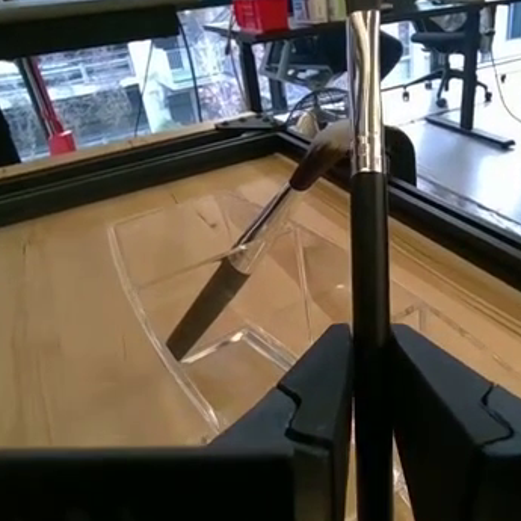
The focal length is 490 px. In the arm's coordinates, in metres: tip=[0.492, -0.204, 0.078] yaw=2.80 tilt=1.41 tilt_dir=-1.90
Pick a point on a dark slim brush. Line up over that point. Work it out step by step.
Dark slim brush: pixel (364, 154)
Where the gripper would land: (376, 343)
Gap right in the picture ≈ 0.000 m
Gap up in the picture ≈ 0.012 m
Picture right, in the arm's axes = (cos(yaw), sin(yaw)) = (cos(2.80), sin(2.80)) = (-0.942, 0.335)
Picture up, in the arm's axes = (-sin(yaw), cos(yaw)) = (-0.335, -0.942)
Move = gap right × picture right + gap up × picture up = 0.000 × (-0.942, 0.335) + 0.012 × (-0.335, -0.942) = (-0.004, -0.011) m
Target = tip + move = (0.492, -0.204) + (-0.004, -0.011) = (0.488, -0.215) m
Length of the move = √((-0.004)² + (-0.011)²) = 0.012 m
Already lined up (within 0.02 m)? 0.012 < 0.02, so yes
